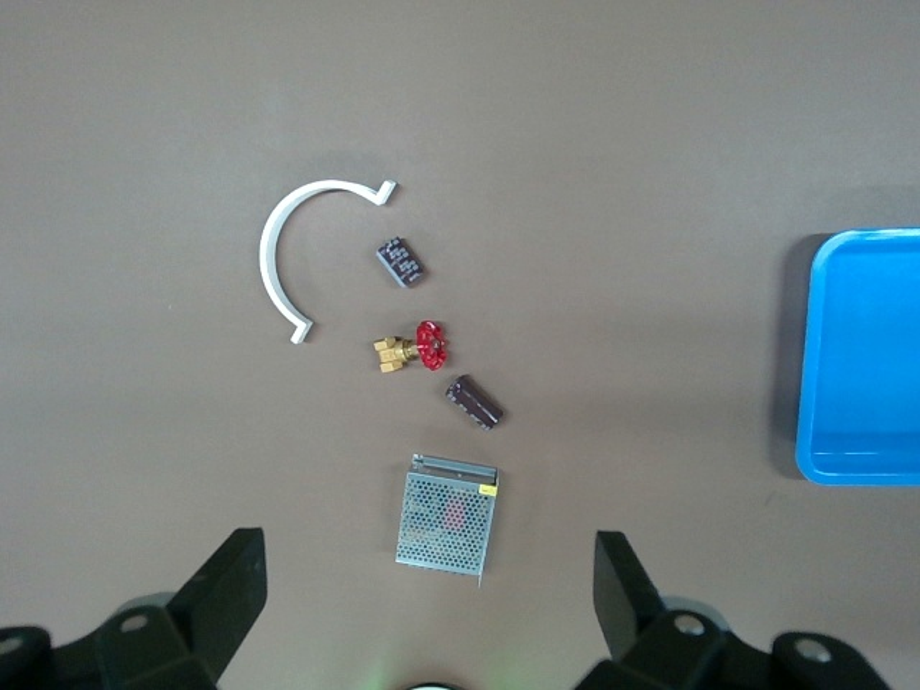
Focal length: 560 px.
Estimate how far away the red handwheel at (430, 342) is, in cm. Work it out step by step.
Actual size ≈ 5.0 cm
Opposite edges: (423, 321), (439, 367)
Apparent size = sqrt((439 - 423)^2 + (367 - 321)^2) = 49 px
Depth = focal length * actual size / apparent size = 560 * 5.0 / 49 = 57.1 cm
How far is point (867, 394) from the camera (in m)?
0.589
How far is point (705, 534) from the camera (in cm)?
63.3
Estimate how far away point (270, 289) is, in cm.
58.5
